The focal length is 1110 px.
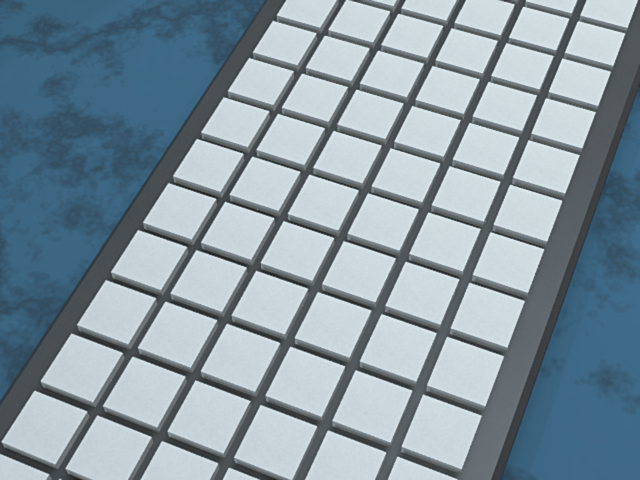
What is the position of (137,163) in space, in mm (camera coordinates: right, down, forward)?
(-59, -25, 359)

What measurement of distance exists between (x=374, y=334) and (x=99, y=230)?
0.098 metres

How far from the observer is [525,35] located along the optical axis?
367mm

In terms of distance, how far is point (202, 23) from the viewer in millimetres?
398

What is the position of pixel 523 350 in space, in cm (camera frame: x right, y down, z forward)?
(5.5, 3.0, 29.9)

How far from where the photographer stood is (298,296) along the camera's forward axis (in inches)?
12.11

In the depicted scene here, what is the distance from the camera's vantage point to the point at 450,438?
0.281m

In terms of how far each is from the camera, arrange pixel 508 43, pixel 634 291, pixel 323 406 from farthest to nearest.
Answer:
1. pixel 508 43
2. pixel 634 291
3. pixel 323 406

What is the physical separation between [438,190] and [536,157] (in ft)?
0.105

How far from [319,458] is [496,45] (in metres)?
0.159

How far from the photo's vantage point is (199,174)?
334mm

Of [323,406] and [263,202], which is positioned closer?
[323,406]

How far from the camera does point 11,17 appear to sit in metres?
0.401

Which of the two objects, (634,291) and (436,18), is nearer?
(634,291)

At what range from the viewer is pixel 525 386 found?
293 mm

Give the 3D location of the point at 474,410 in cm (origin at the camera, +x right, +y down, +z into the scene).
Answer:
(4.0, 4.5, 28.9)

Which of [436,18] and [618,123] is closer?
[618,123]

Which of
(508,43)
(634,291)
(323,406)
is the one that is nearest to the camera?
(323,406)

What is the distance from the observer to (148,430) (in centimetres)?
28.8

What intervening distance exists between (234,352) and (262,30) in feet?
0.419

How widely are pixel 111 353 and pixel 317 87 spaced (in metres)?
0.112

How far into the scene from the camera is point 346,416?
28.5 cm

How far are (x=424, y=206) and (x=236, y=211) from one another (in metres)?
0.056
